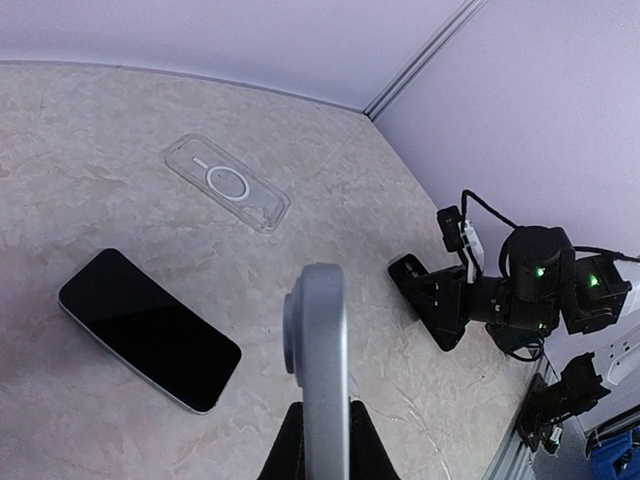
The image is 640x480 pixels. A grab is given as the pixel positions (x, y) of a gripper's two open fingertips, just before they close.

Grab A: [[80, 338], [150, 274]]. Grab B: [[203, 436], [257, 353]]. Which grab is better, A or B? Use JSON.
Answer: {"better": "A", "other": "slips"}

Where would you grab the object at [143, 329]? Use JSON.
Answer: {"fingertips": [[115, 373], [179, 294]]}

